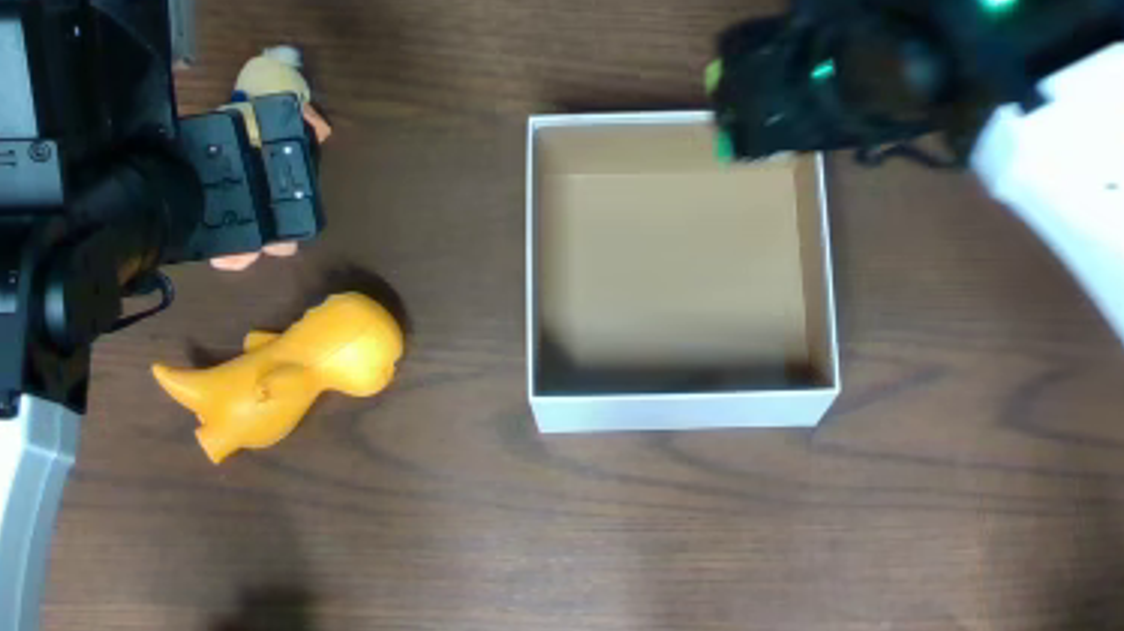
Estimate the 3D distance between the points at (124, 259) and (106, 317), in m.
0.06
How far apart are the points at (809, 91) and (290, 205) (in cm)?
24.5
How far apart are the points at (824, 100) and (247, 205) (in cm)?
26.4
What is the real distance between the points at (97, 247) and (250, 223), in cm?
13.2
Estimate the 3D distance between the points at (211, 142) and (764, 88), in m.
0.26
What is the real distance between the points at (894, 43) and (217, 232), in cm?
30.6
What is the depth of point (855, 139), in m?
0.66
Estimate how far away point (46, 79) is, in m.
0.49
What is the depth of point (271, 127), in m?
0.62
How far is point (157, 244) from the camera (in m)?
0.57
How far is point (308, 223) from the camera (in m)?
0.63
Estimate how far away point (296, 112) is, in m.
0.62
